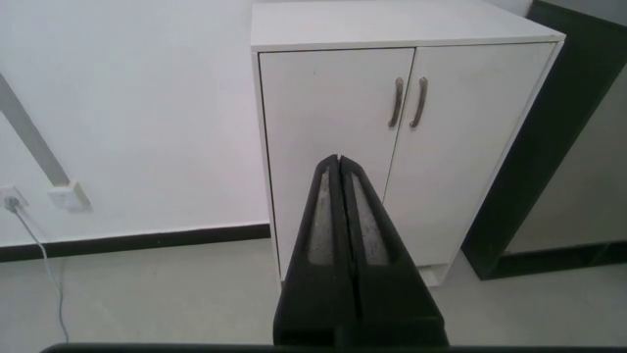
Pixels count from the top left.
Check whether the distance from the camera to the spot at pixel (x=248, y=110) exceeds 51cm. yes
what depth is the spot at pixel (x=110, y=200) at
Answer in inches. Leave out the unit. 39.9
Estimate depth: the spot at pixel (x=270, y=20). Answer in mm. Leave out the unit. 583
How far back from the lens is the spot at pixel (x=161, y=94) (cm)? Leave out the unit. 81.3
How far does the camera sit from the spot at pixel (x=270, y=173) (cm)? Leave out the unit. 63.0
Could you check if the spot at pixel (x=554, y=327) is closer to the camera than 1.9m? yes
